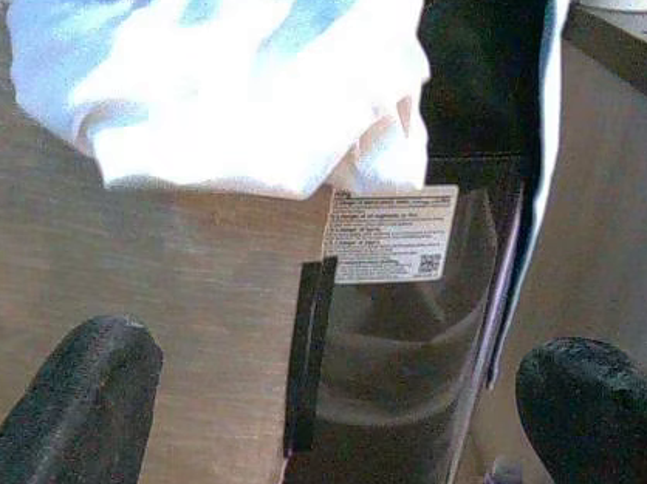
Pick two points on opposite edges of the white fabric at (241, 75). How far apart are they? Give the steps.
Actual size ≈ 15.1 cm
Endpoints: (13, 75), (427, 75)
Size in the image = 427 - 13 = 414 px
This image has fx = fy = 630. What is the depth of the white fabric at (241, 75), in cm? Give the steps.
Distance = focal length * actual size / size in the image = 630 * 15.1 / 414 = 23.0 cm
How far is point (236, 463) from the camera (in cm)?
37.0
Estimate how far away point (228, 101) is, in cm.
21.1
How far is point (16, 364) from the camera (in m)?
0.333
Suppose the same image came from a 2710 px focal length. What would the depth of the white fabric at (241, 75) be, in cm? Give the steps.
Distance = focal length * actual size / size in the image = 2710 * 15.1 / 414 = 98.8 cm
